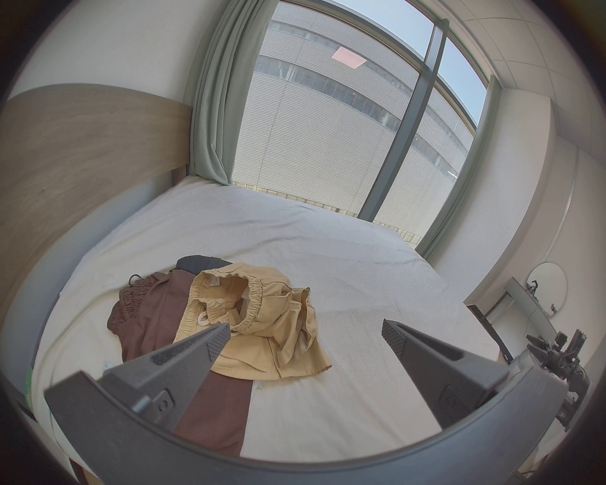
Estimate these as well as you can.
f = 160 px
Prompt: How far off is the surface at column 372, row 288 from whoever took this picture?
A) 1.4 ft
B) 3.1 ft
C) 2.1 ft
D) 4.6 ft
Response: C) 2.1 ft

Prompt: I'm checking: the surface at column 282, row 169 further than 7 ft from the camera?
A) No
B) Yes
Response: A) No

Prompt: How long would a straight line from the surface at column 408, row 110 to the surface at column 372, row 288 be?
A) 1.2 ft
B) 5.3 ft
C) 2.5 ft
Response: B) 5.3 ft

Prompt: What's the length of the vector from the surface at column 434, row 176 to the surface at column 272, row 181?
A) 3.3 ft
B) 5.7 ft
Response: B) 5.7 ft

Prompt: How far is the surface at column 388, row 118 from me, looking through this camera?
A) 3.7 ft
B) 7.8 ft
C) 16.2 ft
Response: A) 3.7 ft

Prompt: How far apart are the surface at column 388, row 118 and the surface at column 328, row 173 in real space, point to point?
A) 1.4 ft
B) 2.5 ft
C) 0.8 ft
Response: B) 2.5 ft

